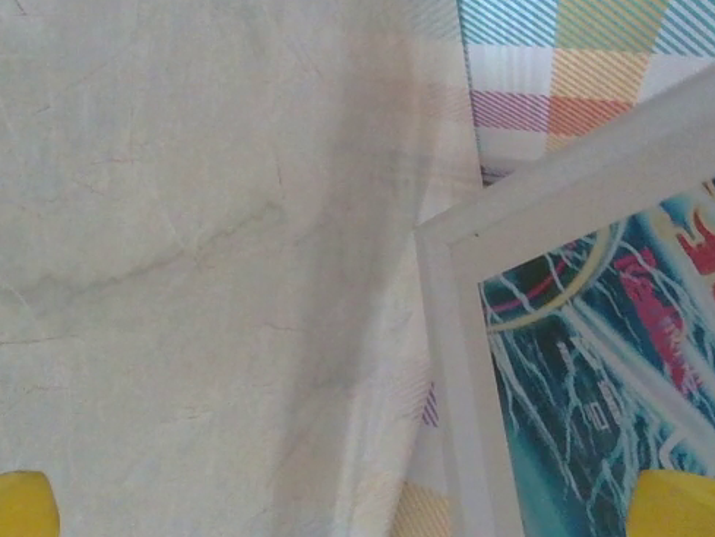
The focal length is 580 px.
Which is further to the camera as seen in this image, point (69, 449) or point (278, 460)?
point (278, 460)

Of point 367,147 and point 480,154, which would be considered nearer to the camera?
point 367,147

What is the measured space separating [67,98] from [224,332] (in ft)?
0.41

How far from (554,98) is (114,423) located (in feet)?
1.98

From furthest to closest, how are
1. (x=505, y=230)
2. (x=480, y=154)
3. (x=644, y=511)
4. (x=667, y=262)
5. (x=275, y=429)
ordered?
(x=480, y=154) > (x=275, y=429) > (x=505, y=230) > (x=667, y=262) > (x=644, y=511)

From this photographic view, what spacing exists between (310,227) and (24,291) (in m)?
0.18

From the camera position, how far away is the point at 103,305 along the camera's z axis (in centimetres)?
17.8

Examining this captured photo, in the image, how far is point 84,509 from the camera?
188 millimetres

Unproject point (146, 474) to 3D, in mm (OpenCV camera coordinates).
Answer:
(-82, 81, 219)

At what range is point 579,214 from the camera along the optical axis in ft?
0.90

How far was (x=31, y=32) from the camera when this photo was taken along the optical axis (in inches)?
5.40

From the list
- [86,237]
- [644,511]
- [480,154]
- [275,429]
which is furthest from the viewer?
[480,154]

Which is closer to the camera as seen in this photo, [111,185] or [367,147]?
[111,185]

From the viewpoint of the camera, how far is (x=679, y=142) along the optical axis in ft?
0.84

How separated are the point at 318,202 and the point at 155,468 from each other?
0.527 feet

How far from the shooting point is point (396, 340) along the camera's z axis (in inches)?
21.94

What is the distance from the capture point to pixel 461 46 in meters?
0.55

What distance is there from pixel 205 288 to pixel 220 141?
59 millimetres

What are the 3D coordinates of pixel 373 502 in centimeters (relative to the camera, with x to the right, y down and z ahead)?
(1.8, 25.7, 62.2)

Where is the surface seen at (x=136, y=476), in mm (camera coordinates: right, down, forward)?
(-84, 79, 212)

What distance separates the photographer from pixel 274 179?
26.5 centimetres

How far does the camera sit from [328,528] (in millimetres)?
479

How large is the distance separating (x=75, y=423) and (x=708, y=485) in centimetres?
16.9
